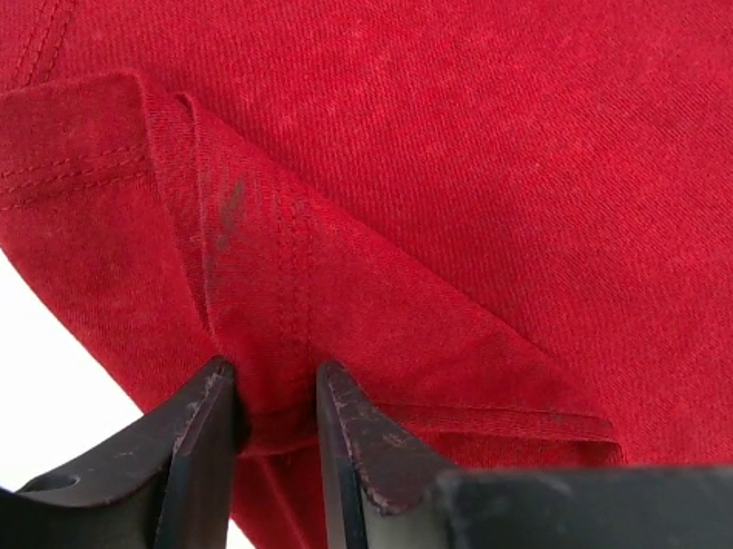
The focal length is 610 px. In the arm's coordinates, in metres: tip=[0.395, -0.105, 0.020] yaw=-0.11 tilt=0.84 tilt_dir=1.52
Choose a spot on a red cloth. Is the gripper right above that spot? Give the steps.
Red cloth: at (471, 165)
Spot straight below the gripper: (278, 372)
Error right in the image: about 0.047 m
Error up in the image: about 0.049 m
Image right, in the arm's axes = (cos(yaw), sin(yaw)) = (cos(-0.11), sin(-0.11)) = (0.994, -0.110)
Image up, in the arm's axes = (-sin(yaw), cos(yaw)) = (0.110, 0.994)
Move = error right * image right + error up * image up = 0.047 * (0.994, -0.110) + 0.049 * (0.110, 0.994) = (0.052, 0.044) m
Goal = tip + move = (0.395, -0.105) + (0.052, 0.044) = (0.447, -0.061) m
Distance to move = sqrt(0.052^2 + 0.044^2) = 0.068 m
Lined up (within 0.02 m)? 0.068 >= 0.02, so no
